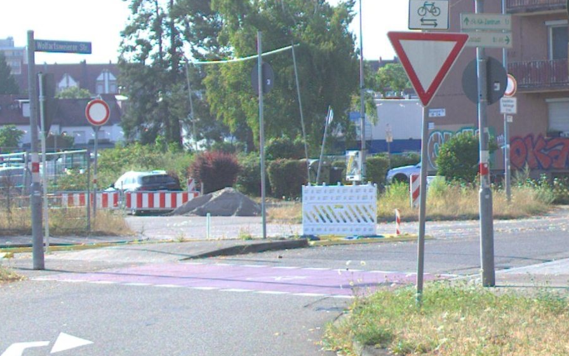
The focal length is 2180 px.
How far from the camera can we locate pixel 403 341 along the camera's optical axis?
1714cm

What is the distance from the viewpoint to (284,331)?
20456 millimetres

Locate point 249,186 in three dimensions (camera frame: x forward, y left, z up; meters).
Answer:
(74.76, 1.18, -0.30)

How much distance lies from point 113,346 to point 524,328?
354 cm

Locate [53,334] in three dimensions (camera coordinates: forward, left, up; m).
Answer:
(20.50, 2.16, -1.45)

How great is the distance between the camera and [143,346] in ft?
61.7

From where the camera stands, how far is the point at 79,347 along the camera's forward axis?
19044 millimetres

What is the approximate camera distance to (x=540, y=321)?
63.6 feet

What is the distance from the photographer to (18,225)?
47593 millimetres

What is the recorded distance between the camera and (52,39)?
33370 mm

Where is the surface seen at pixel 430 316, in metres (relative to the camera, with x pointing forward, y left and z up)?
(20.09, -1.34, -1.28)

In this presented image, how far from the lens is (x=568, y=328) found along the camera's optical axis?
60.6 ft

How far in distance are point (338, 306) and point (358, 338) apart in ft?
15.7

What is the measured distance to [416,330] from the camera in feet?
59.7
